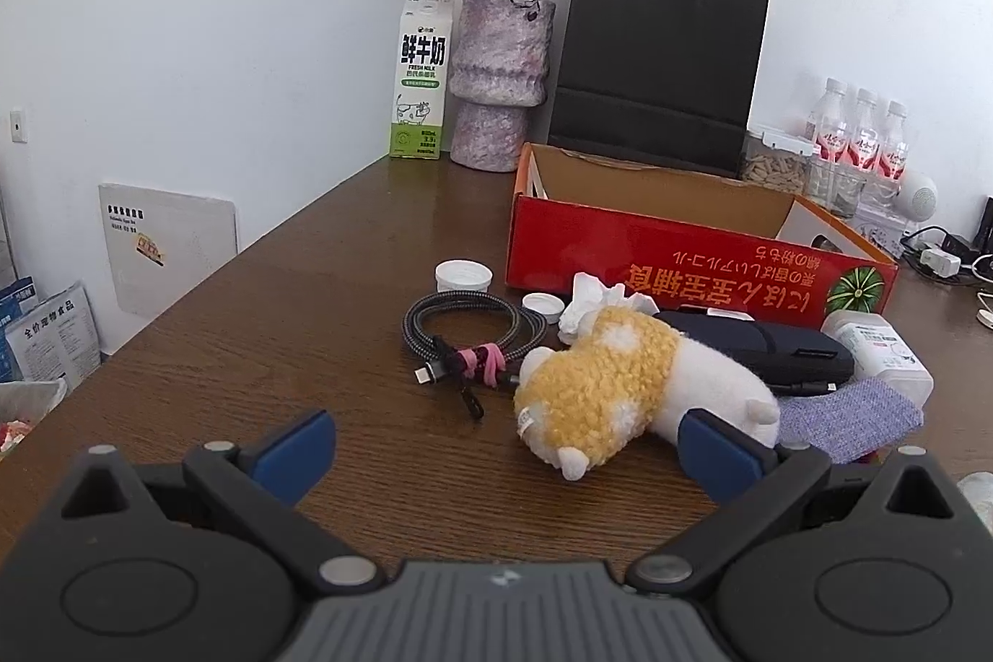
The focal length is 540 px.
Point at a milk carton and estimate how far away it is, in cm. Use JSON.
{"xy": [425, 27], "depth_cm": 66.5}
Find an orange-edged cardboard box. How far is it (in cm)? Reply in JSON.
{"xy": [685, 238], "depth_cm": 36.8}
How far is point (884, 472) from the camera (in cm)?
7.4
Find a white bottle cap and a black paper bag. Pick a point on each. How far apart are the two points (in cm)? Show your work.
White bottle cap: pixel (453, 274), depth ≈ 39.1 cm
Black paper bag: pixel (662, 42), depth ≈ 61.8 cm
Gap in the image plane ≈ 38.0 cm
Depth gap = 61.8 − 39.1 = 22.7 cm
Straight-line distance = √(gap in the image plane² + depth gap²) = √(38.0² + 22.7²) = 44.3 cm
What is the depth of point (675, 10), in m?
0.599
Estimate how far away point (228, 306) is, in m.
0.343
